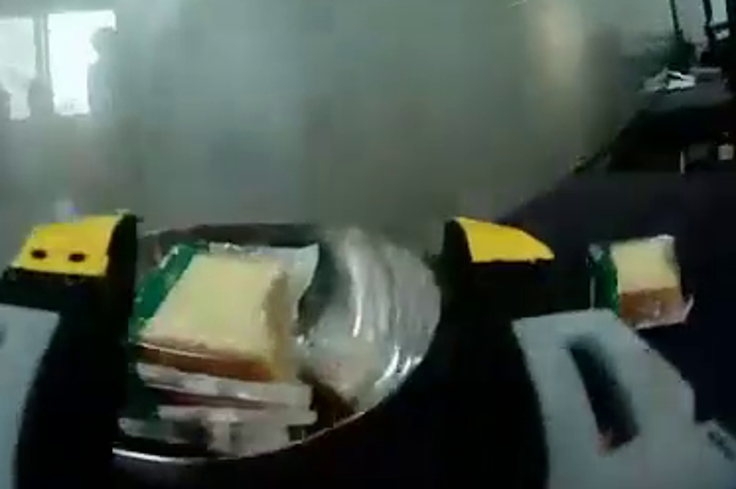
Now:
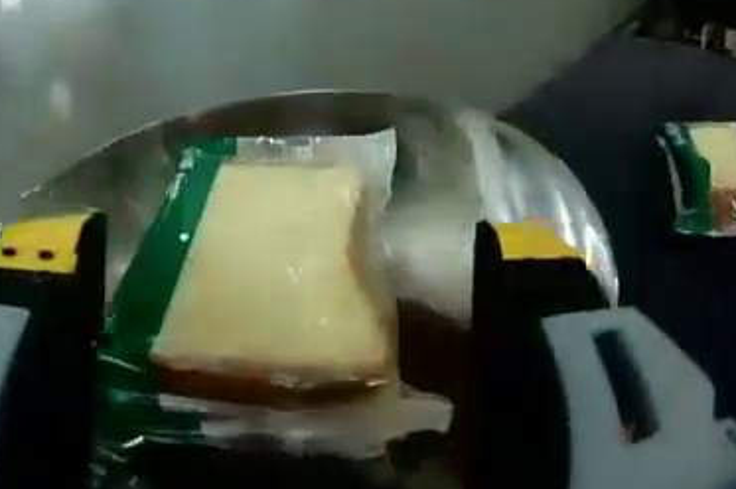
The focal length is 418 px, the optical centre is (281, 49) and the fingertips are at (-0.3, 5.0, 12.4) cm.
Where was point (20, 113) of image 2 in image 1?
[19, 212]
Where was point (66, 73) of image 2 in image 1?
[70, 188]
